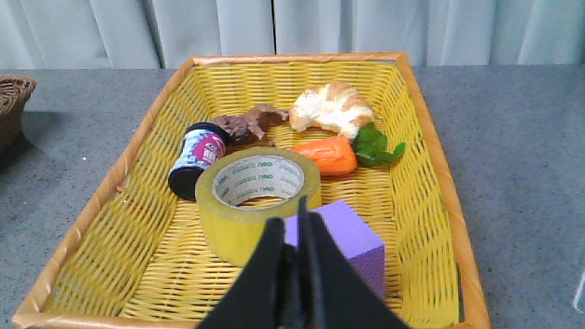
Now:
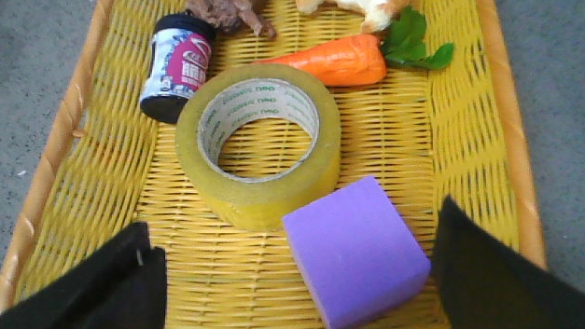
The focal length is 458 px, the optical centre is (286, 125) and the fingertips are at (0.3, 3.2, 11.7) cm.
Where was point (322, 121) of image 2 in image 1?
[306, 176]
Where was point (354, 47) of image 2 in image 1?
[332, 143]
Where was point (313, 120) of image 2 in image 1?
[300, 181]
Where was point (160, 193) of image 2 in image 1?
[174, 245]
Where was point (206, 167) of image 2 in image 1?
[218, 202]
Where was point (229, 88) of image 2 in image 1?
[239, 161]
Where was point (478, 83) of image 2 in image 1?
[420, 157]
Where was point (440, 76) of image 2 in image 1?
[397, 167]
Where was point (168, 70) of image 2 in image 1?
[194, 152]
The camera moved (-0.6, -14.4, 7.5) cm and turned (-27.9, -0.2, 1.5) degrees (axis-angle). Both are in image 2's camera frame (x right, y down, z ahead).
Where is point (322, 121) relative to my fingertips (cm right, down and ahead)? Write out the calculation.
Same point in image 1: (306, 176)
Lens distortion: small
Without the rotation = (306, 176) rotated by (27.9, 0.2, -1.5) degrees = (307, -56)
Parallax in y = -56 - 121 = -177 px
Pixels from centre = -56 - 125 = -181 px
Depth = (focal length * move down - pixels from centre * move ahead) / parallax = (458 * (-14.4) - (-181) * 7.5) / (-177) = (-6595.2 - (-1357.5)) / (-177) = -5237.7 / (-177) = 29.6 cm
Right of the camera = (x - centre x) * depth / focal length = (322 - 286) * 29.6 / 458 = 2.3 cm
Down from the camera = (y - centre y) * depth / focal length = (121 - 125) * 29.6 / 458 = -0.3 cm
Offset = (right, down, depth) - fingertips = (2.3, -0.3, 29.6) - (0.3, 3.2, 11.7) = (2.0, -3.5, 17.9) cm
Would the fingertips close on that exact spot? no
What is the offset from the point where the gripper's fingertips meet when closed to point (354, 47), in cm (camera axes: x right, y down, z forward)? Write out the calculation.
Same point in image 1: (332, 143)
Lens distortion: small
Without the rotation = (332, 143) rotated by (27.9, 0.2, -1.5) degrees = (336, -96)
Parallax in y = -96 - 47 = -143 px
Pixels from centre = -96 - 125 = -221 px
Depth = (focal length * move down - pixels from centre * move ahead) / parallax = (458 * (-14.4) - (-221) * 7.5) / (-143) = (-6595.2 - (-1657.5)) / (-143) = -4937.7 / (-143) = 34.5 cm
Right of the camera = (x - centre x) * depth / focal length = (354 - 286) * 34.5 / 458 = 5.1 cm
Down from the camera = (y - centre y) * depth / focal length = (47 - 125) * 34.5 / 458 = -5.9 cm
Offset = (right, down, depth) - fingertips = (5.1, -5.9, 34.5) - (0.3, 3.2, 11.7) = (4.8, -9.1, 22.8) cm
Would the fingertips close on that exact spot? no
